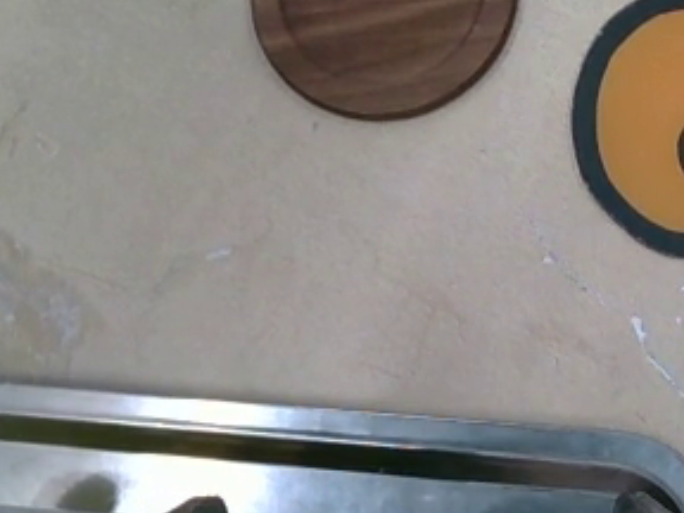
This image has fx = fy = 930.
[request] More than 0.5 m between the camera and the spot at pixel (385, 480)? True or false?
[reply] False
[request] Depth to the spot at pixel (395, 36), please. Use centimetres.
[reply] 31.7 cm
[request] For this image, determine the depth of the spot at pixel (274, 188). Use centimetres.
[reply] 32.0 cm
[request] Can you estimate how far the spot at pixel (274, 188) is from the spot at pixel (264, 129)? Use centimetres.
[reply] 2.1 cm
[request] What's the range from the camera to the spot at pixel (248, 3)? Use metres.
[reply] 0.336 m
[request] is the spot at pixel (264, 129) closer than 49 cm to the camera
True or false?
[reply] True
